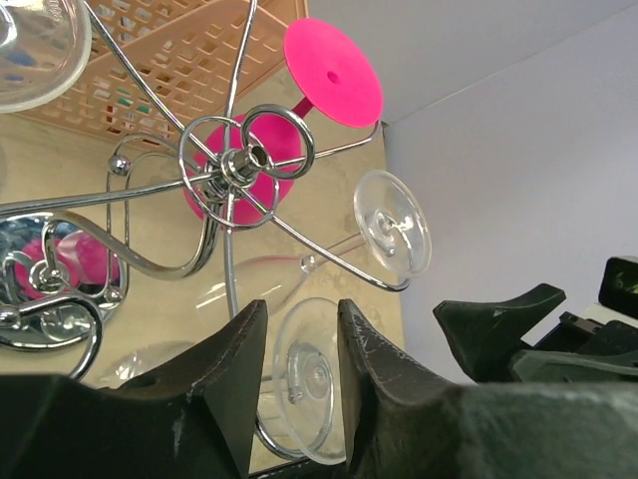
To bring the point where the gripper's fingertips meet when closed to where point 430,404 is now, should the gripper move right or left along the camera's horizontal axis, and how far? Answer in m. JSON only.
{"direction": "right", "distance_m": 0.019}

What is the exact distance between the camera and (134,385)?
7.0 centimetres

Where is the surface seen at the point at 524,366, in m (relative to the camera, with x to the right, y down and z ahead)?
(0.104, 0.064, 0.200)

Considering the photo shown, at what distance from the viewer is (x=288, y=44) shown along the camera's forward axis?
21.4 centimetres

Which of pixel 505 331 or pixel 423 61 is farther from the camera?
pixel 423 61

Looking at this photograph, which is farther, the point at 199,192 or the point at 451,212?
the point at 451,212

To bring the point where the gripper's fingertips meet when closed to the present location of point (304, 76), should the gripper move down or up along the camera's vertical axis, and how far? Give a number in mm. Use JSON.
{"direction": "up", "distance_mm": 118}

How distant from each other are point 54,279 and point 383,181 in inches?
13.19

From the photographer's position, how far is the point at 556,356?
20.5 cm

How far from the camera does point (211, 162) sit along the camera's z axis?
17.5 cm

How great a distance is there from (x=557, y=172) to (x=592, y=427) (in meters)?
0.840

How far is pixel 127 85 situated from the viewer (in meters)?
0.368

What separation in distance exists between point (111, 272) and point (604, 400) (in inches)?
18.07

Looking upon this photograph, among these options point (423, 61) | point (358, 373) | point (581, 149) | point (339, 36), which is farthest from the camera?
point (423, 61)

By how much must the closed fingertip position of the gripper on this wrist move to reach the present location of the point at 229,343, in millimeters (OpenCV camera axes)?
(-15, 0, -51)

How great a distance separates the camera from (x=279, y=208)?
65.4 cm

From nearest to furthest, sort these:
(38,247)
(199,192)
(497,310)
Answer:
(199,192) < (497,310) < (38,247)

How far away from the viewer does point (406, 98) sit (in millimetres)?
933

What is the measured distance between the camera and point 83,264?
39.5 centimetres

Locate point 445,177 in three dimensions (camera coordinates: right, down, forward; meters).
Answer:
(0.280, -0.152, 0.896)

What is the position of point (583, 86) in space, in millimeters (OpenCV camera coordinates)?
(497, -300, 733)

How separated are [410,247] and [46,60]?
0.637 feet

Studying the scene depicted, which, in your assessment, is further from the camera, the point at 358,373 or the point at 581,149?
the point at 581,149

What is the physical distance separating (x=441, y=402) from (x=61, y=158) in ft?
1.629

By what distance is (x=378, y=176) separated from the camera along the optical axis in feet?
0.758

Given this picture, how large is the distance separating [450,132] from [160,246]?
707mm

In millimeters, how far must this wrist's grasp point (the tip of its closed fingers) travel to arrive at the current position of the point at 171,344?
375
